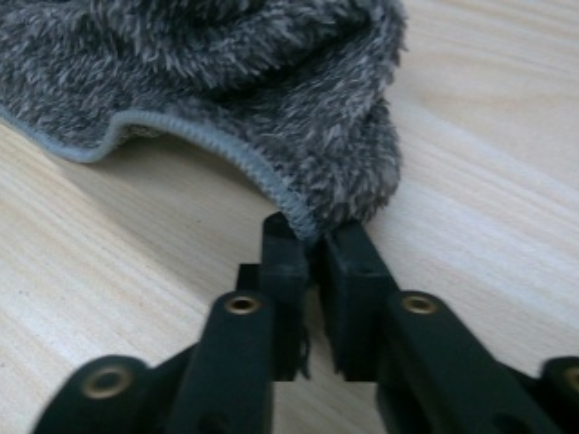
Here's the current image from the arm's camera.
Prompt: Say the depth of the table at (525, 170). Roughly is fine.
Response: 0.13 metres

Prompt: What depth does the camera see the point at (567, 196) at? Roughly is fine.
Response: 0.12 metres

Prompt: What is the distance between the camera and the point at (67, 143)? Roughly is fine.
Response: 0.13 metres

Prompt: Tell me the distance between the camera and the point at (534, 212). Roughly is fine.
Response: 0.12 metres

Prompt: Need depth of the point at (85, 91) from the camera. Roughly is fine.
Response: 0.13 metres

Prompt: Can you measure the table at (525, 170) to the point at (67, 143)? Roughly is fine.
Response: 0.15 metres

